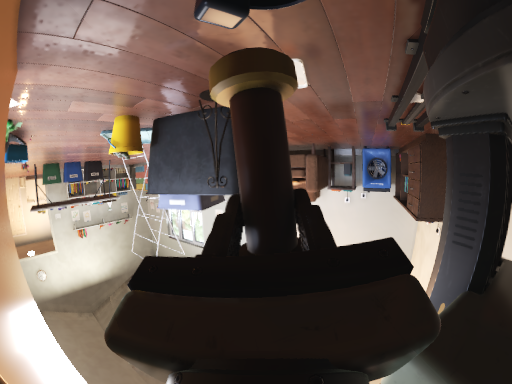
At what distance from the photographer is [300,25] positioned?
0.32 metres

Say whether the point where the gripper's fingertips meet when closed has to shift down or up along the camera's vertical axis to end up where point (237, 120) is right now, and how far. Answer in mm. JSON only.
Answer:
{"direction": "up", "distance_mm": 57}

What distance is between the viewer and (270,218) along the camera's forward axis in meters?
0.13

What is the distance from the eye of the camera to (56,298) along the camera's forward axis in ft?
9.75

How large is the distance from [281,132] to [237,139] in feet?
0.10

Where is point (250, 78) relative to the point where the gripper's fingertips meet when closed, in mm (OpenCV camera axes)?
(-14, -78, -51)

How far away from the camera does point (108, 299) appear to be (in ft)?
14.35

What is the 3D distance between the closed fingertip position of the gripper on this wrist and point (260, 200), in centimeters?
3.2

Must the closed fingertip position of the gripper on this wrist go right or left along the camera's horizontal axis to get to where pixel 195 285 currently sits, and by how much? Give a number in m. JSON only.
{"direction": "left", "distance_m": 0.031}

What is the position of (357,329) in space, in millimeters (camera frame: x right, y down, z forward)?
(27, 36, 40)

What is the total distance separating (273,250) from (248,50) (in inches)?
5.28

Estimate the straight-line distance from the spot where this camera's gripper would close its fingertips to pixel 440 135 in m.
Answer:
0.25

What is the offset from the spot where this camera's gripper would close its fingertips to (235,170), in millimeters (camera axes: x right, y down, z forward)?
(-102, -104, 737)

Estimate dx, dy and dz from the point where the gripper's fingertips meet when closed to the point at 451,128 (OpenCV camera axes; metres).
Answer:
(0.241, -0.090, 0.001)

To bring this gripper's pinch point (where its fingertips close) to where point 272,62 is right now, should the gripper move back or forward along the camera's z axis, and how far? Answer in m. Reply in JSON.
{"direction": "back", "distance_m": 0.053}

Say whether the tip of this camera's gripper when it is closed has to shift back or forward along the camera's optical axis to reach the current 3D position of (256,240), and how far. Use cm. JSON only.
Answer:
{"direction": "back", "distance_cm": 2.5}

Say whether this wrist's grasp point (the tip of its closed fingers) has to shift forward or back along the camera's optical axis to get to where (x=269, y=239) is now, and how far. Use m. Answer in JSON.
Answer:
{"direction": "back", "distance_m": 0.029}

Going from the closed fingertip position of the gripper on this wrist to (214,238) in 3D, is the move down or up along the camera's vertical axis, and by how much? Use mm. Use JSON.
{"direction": "down", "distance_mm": 18}

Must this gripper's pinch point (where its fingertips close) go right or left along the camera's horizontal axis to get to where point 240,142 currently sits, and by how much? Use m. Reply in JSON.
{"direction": "left", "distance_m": 0.021}
